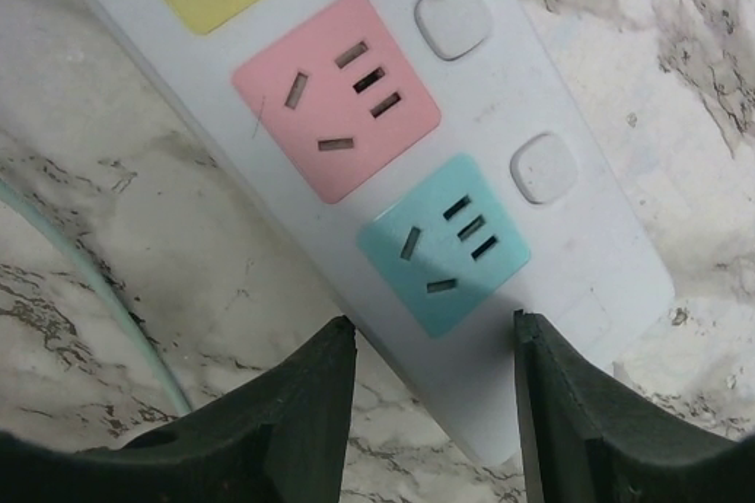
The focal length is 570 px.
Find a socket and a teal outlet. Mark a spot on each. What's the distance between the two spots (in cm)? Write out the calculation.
Socket: at (335, 92), depth ≈ 12.0 cm
Teal outlet: at (446, 245), depth ≈ 13.6 cm
Offset in the image plane ≈ 3.9 cm
Depth offset = 13.6 - 12.0 = 1.6 cm
Total distance = √(offset in the image plane² + depth offset²) = √(3.9² + 1.6²) = 4.2 cm
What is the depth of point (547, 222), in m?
0.144
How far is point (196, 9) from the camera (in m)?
0.108
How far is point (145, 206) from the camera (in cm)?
14.0
